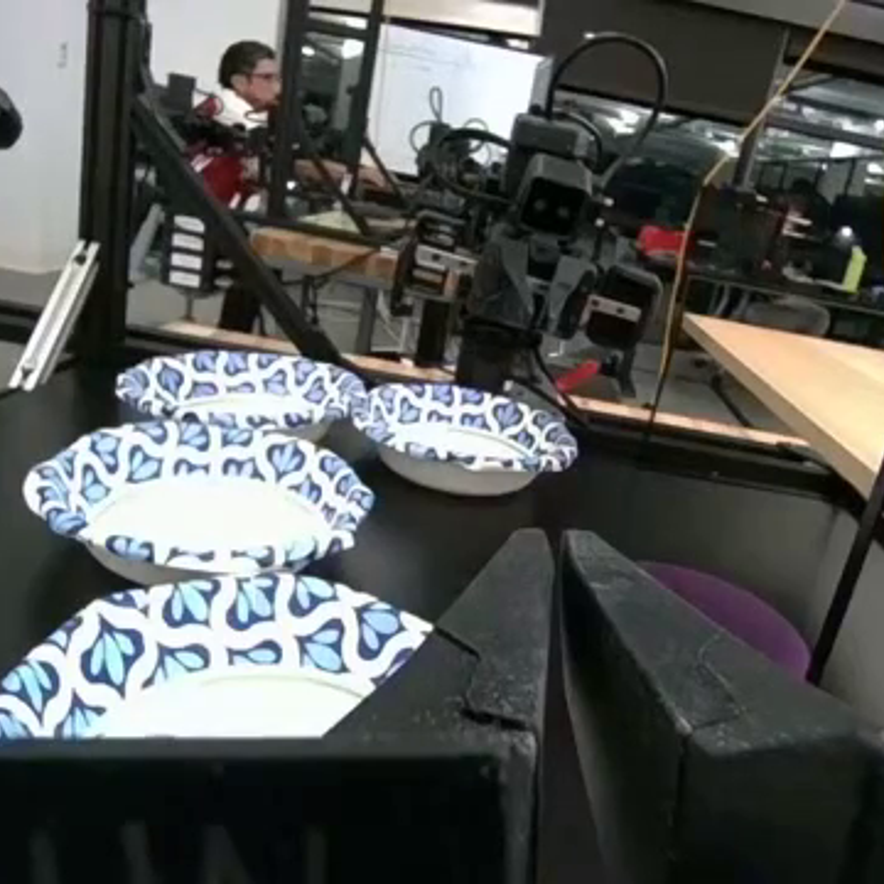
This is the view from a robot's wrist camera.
Which side of the image should the patterned bowl at (190,499) move toward to become horizontally centred?
[A] right [B] left
A
In the image, to move the patterned bowl at (190,499) to the blue-patterned bowl at (200,659), is the direction down or up?
[A] down [B] up
A
Are my jaws positioned on the left of the blue-patterned bowl at (200,659)?
[A] No [B] Yes
A
